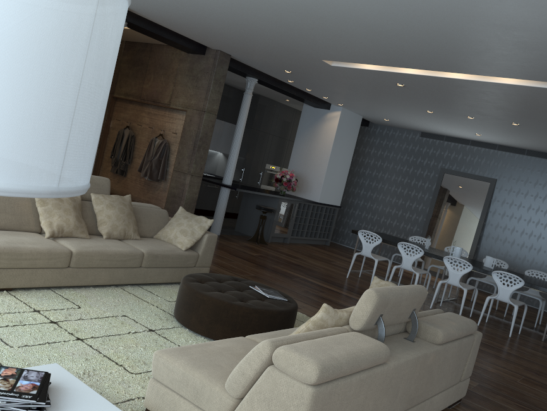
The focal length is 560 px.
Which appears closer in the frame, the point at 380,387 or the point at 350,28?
the point at 380,387

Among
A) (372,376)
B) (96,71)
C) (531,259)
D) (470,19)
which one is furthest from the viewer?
(531,259)

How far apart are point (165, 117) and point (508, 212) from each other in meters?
7.05

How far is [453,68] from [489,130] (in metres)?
4.24

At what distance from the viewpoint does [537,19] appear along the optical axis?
13.6 ft

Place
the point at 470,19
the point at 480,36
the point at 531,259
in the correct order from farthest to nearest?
the point at 531,259 > the point at 480,36 > the point at 470,19

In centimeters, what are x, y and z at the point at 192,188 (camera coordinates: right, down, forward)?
(-127, -27, 885)

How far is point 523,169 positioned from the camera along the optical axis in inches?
442

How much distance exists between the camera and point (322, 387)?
249 cm

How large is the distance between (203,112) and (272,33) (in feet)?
7.80

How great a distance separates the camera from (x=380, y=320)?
325 cm

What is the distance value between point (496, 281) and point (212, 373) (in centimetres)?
589

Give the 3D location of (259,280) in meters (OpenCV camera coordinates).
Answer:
(-0.18, 0.96, 7.22)

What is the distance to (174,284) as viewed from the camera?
5895 millimetres

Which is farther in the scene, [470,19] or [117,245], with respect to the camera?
[117,245]

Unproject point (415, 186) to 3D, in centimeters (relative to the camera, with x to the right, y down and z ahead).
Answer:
(319, -43, 1254)

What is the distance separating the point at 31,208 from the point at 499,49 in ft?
14.7

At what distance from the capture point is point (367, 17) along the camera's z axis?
5.11 m

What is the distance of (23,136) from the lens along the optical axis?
0.79m

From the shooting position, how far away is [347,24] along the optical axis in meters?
5.52

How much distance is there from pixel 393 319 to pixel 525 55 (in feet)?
10.1

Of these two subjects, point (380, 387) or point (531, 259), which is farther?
point (531, 259)

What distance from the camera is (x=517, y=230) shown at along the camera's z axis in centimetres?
1121
